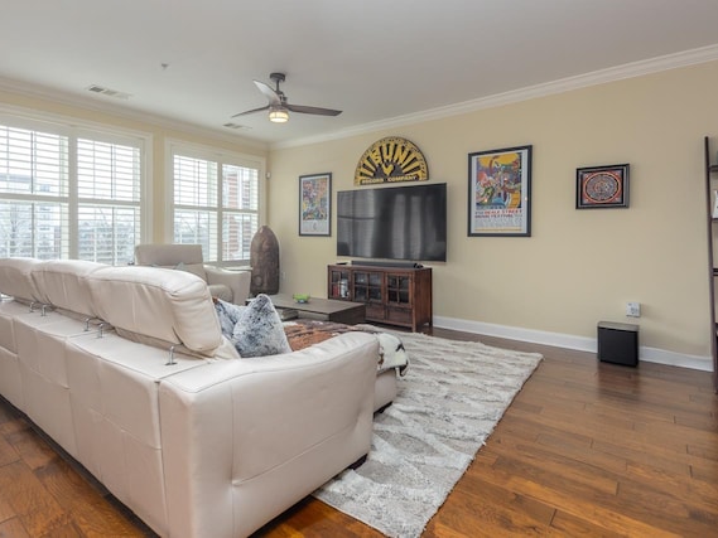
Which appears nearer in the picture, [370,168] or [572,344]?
[572,344]

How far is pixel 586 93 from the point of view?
13.0 feet

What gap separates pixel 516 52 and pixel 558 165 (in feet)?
4.07

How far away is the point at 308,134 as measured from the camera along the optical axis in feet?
19.6

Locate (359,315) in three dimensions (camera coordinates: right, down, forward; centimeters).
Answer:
(0, 45, 402)

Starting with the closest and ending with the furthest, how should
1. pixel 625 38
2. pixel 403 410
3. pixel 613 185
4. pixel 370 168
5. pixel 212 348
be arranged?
pixel 212 348 → pixel 403 410 → pixel 625 38 → pixel 613 185 → pixel 370 168

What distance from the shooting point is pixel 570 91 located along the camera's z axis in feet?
13.3

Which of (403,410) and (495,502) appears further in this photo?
(403,410)

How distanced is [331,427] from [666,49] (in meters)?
3.91

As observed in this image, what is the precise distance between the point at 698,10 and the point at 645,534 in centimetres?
318

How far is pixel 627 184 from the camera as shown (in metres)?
3.79

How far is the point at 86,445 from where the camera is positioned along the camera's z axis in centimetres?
167

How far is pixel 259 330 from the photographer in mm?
1654

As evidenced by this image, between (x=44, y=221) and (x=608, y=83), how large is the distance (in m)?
5.68

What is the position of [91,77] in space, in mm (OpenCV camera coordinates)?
(-2530, -1812, 3844)

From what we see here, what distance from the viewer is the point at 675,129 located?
3588 millimetres

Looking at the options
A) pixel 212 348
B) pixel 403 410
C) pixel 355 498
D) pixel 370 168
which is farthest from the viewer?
pixel 370 168

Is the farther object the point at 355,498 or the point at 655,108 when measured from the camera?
the point at 655,108

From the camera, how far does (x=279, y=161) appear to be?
6562 mm

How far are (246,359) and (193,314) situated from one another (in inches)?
9.4

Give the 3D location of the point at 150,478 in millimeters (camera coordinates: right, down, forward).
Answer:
(-684, 687, 1342)

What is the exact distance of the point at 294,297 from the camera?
424cm

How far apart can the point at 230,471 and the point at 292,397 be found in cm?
30
